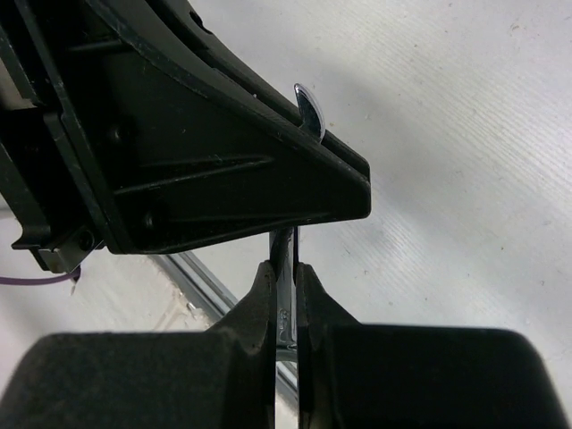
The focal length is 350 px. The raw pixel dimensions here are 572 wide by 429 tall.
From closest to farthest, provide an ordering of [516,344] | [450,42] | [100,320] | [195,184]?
[516,344] < [195,184] < [450,42] < [100,320]

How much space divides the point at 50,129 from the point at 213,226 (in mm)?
53

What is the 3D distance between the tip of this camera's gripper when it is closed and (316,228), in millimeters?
151

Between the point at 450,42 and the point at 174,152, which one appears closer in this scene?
the point at 174,152

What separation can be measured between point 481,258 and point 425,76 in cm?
13.5

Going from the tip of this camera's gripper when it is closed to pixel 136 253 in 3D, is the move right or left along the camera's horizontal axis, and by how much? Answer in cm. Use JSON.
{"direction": "left", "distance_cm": 4.8}

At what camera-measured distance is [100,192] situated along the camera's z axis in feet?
0.336

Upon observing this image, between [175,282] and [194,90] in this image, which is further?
[175,282]

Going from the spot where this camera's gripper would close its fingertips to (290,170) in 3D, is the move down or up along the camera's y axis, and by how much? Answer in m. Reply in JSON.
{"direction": "up", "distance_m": 0.038}

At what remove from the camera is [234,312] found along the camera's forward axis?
0.301ft

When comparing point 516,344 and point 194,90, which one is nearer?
point 516,344

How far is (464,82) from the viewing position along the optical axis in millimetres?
236

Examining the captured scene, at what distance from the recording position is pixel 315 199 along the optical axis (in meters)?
0.113

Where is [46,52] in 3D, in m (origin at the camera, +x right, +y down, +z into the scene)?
(-0.058, -0.039, 0.082)

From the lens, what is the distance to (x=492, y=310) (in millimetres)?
254

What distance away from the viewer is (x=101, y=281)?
1.355 feet

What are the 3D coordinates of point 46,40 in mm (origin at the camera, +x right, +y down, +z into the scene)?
(-57, -41, 81)

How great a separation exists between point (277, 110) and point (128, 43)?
48 mm

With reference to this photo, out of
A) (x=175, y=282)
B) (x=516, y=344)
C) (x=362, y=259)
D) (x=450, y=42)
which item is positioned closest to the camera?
(x=516, y=344)

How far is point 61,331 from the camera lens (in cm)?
46.1

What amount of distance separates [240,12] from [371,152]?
0.159 m

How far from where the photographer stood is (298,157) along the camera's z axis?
0.105 metres

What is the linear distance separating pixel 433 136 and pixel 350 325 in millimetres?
244

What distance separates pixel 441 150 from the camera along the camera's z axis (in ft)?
0.815

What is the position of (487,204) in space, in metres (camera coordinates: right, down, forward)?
(0.137, -0.009, 0.243)

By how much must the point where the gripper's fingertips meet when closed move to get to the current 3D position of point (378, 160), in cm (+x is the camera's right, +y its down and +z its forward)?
(6.9, -6.6, 11.8)

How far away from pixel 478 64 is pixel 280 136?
197 millimetres
